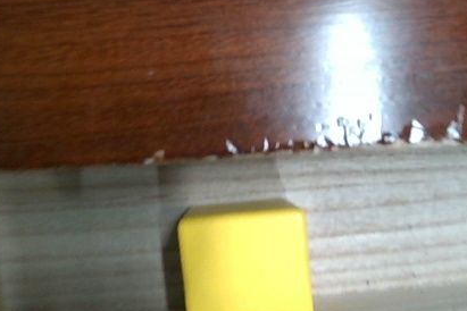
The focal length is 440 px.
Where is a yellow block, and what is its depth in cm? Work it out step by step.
Location: (245, 255)
Opposite edges: (183, 276), (308, 264)
Size in pixels = sqrt((308 - 183)**2 + (276 - 264)**2) = 126 px
True size ~ 4.7 cm
Distance from the camera = focal length * true size / size in pixels = 440 * 4.7 / 126 = 16.4 cm
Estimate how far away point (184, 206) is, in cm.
21.6
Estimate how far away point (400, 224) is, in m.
0.224
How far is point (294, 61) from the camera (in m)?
0.130
